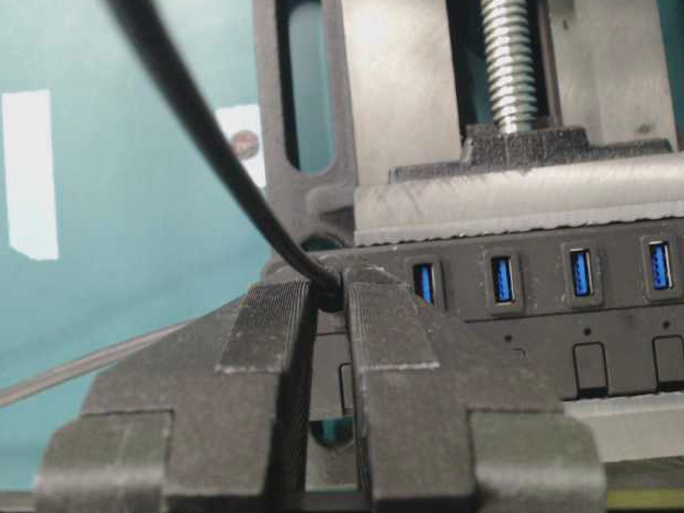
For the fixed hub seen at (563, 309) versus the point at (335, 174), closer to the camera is the fixed hub seen at (563, 309).
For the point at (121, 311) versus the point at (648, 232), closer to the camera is the point at (648, 232).
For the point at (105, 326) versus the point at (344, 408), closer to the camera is the point at (344, 408).
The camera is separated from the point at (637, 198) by 177 mm.
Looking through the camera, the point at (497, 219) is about 184 mm away.
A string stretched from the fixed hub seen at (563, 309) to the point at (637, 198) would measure 33 mm.
